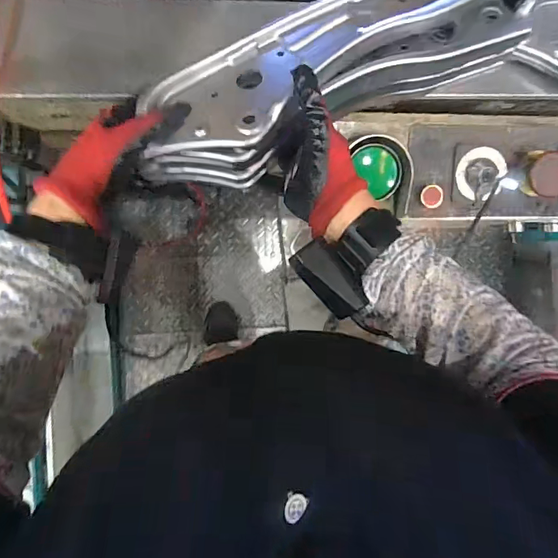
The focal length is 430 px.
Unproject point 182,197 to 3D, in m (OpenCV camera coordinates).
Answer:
(-0.286, -0.247, 1.275)

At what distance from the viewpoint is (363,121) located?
20.67 inches

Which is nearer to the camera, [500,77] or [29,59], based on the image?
[29,59]

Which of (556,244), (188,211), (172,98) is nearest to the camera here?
(172,98)

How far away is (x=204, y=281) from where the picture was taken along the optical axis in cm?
133.6

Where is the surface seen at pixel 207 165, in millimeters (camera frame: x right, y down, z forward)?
(-72, -117, 430)

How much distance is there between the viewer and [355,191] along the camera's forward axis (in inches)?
14.95

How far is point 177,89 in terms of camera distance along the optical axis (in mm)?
411

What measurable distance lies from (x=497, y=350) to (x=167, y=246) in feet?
3.645

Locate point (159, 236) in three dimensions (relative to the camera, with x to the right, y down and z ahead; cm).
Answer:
(-35.8, -13.1, 129.0)

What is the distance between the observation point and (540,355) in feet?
1.017

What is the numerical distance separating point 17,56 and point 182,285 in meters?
0.922

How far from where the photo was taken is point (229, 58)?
1.386 ft

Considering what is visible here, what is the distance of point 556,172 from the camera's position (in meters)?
0.554

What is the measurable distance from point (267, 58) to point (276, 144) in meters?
0.089

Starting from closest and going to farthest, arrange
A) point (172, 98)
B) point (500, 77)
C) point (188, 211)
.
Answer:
point (172, 98) < point (500, 77) < point (188, 211)

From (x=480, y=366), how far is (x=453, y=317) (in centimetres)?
3.8

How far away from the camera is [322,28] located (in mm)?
431

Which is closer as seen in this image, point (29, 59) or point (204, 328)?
point (29, 59)

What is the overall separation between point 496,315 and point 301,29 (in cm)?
33.6

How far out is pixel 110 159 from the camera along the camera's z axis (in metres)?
0.364

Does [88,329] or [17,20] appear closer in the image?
[17,20]

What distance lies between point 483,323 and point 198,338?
1099mm
